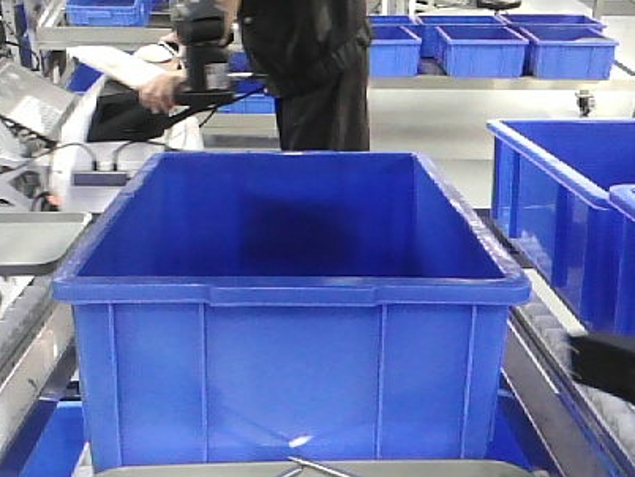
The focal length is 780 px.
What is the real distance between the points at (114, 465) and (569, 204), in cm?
59.6
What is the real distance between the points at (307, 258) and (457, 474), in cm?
46.8
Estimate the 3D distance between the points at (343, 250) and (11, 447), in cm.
52.0
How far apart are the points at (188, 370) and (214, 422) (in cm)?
4.9
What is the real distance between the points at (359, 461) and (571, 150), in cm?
80.9
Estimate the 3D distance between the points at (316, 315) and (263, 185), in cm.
44.8
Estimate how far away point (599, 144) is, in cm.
125.7
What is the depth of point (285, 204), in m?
1.02
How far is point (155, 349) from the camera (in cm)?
59.2
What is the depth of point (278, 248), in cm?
103.5
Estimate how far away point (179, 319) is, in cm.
58.5
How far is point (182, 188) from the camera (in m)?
1.02
